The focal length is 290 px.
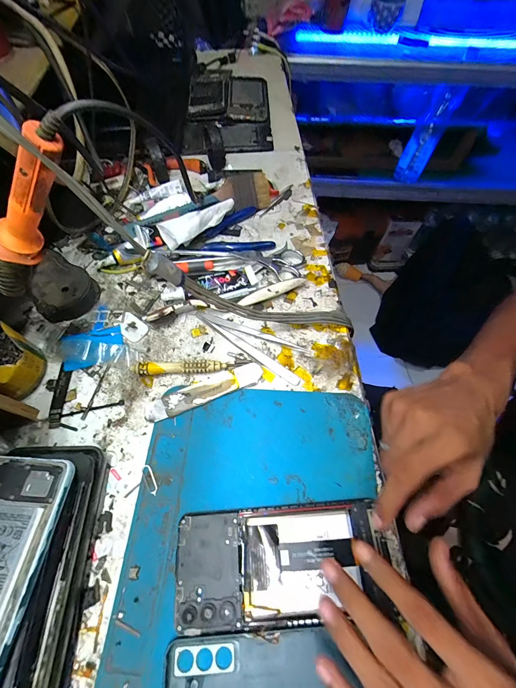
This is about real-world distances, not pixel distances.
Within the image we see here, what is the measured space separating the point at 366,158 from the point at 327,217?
0.239m

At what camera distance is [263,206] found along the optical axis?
0.415 m

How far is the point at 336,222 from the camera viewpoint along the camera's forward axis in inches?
48.91

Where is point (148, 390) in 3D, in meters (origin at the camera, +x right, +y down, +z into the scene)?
(-0.109, 0.046, 0.294)

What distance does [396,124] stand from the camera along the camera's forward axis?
1017mm

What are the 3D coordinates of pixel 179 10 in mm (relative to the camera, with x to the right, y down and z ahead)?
(-274, -1169, 1034)

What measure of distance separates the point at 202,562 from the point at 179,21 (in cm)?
156.4

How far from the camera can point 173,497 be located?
0.247 metres

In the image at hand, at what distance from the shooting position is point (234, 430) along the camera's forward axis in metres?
0.273

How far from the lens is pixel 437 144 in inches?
36.44

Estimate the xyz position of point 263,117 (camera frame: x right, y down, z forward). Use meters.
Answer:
(0.011, -0.409, 0.532)

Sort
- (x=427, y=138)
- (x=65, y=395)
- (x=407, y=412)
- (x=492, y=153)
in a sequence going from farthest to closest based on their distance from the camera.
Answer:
(x=492, y=153)
(x=427, y=138)
(x=65, y=395)
(x=407, y=412)

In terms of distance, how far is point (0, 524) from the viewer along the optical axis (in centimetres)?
17.8

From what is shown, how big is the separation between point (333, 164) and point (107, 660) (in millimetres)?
1357

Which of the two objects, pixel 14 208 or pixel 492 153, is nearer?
pixel 14 208

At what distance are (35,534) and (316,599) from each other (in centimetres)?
18.9

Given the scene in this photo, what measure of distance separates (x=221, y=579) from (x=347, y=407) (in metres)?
0.169

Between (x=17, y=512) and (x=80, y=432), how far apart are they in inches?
3.85

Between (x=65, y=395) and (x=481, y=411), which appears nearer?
(x=481, y=411)

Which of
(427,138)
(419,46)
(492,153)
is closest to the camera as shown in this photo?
(419,46)

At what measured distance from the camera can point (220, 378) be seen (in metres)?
0.294

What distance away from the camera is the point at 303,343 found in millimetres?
316

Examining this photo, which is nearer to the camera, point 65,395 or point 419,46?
point 65,395
